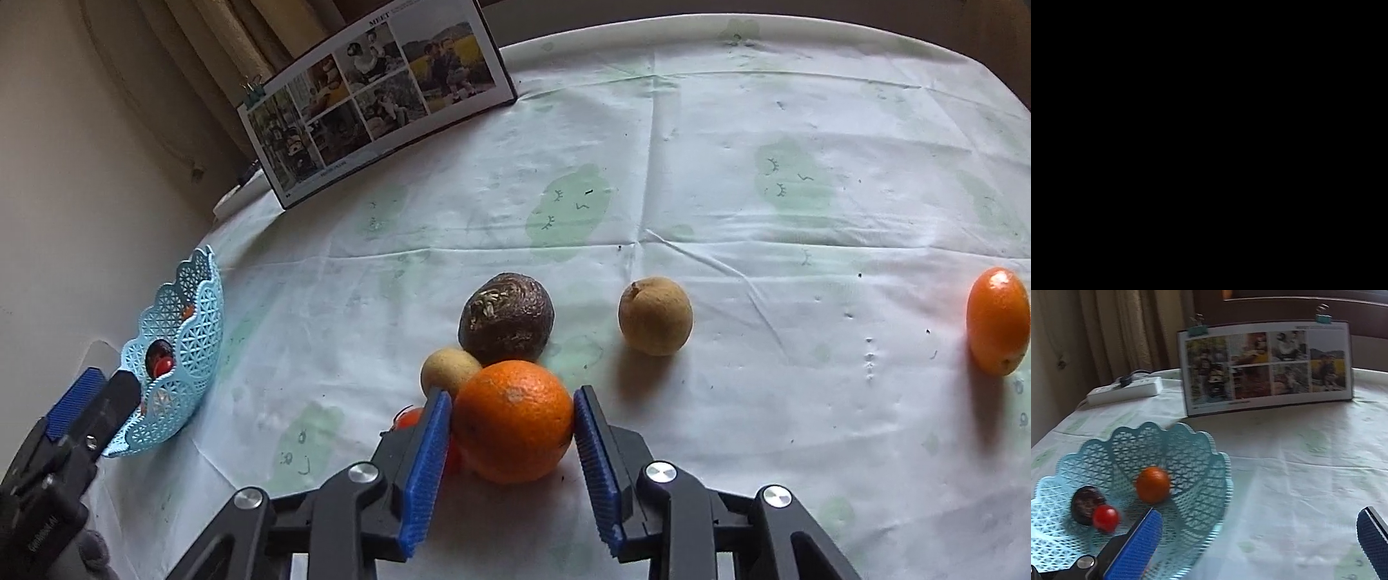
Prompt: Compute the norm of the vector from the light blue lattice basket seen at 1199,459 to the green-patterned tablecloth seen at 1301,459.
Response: 12.1 centimetres

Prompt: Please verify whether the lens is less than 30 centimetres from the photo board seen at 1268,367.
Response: Nope

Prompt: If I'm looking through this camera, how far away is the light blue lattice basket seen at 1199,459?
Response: 24.9 centimetres

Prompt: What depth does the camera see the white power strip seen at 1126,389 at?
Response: 52.6 centimetres

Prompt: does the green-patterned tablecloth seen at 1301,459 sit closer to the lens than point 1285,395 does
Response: Yep

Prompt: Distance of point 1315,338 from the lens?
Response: 36.3 centimetres

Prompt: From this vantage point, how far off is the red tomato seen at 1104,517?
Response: 21.5 centimetres

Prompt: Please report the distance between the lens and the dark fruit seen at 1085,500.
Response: 23.0 centimetres

